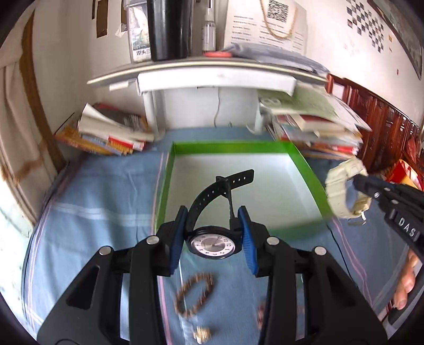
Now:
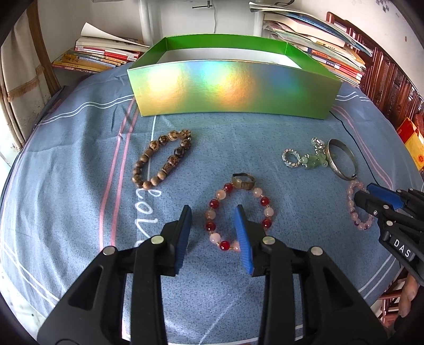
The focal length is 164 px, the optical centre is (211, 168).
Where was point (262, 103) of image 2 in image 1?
hidden
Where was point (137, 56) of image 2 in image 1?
[143, 145]
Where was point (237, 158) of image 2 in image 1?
[246, 292]
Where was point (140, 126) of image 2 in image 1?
hidden
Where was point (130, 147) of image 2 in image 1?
[165, 284]
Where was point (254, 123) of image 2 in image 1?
hidden
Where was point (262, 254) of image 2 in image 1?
on the gripper
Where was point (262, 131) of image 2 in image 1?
hidden
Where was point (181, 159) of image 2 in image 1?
[208, 296]
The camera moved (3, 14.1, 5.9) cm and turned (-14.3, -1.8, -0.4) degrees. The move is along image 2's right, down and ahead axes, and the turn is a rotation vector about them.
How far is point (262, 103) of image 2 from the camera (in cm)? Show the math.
In image 1: hidden, so can't triangulate
Estimated depth ~ 18.6 cm
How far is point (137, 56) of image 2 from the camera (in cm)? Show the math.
In image 1: (143, 145)
Lens distortion: too large to triangulate
Estimated depth ~ 33.4 cm
